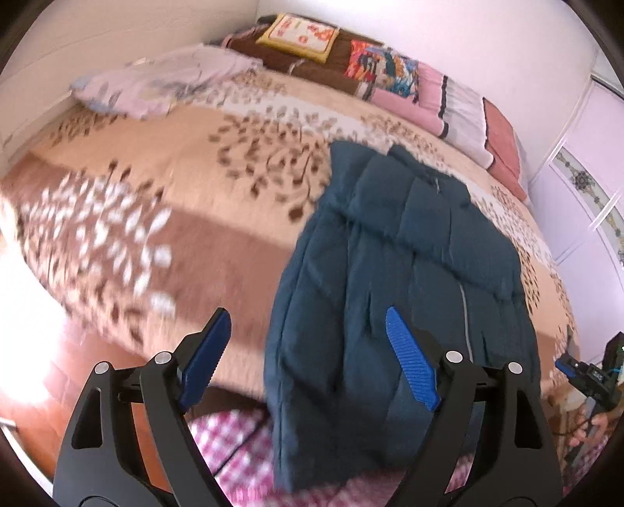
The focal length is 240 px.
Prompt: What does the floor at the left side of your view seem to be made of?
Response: Reddish-brown tiles

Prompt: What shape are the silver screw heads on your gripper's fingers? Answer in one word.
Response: Round

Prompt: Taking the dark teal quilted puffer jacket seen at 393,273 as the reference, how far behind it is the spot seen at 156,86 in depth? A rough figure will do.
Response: It's 111 millimetres farther away.

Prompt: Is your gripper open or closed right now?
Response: The gripper is open, with its two fingers spread wide apart.

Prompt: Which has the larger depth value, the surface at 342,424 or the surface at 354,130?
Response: Looks like the surface at 354,130.

